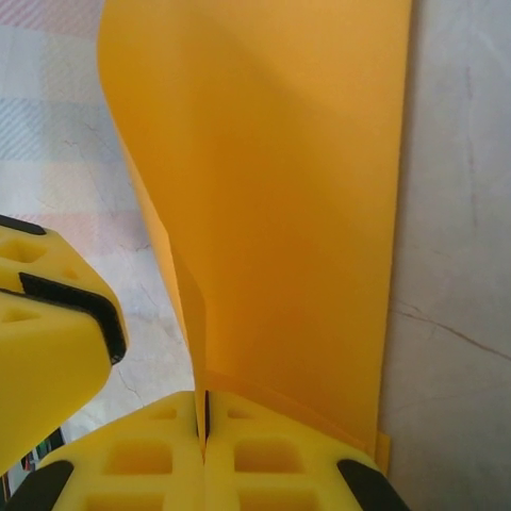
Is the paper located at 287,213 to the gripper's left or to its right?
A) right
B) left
A
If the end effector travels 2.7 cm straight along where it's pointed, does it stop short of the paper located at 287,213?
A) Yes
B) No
B
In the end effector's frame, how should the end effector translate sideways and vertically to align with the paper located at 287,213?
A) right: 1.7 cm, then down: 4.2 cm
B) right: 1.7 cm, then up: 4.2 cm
B
